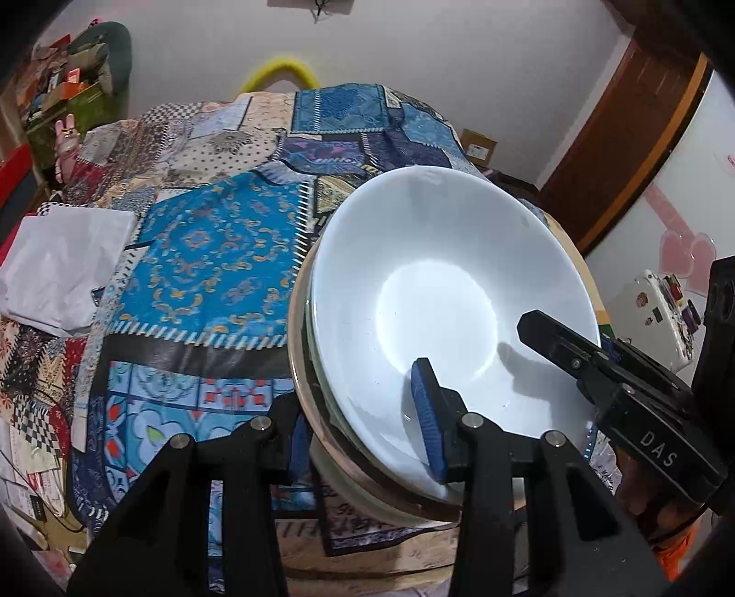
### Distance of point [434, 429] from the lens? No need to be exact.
approximately 79 millimetres

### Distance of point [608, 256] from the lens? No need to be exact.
approximately 1016 millimetres

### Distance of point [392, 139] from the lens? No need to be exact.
approximately 577 millimetres

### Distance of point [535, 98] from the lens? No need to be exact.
approximately 1351 millimetres

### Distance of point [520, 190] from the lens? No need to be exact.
approximately 2075 millimetres

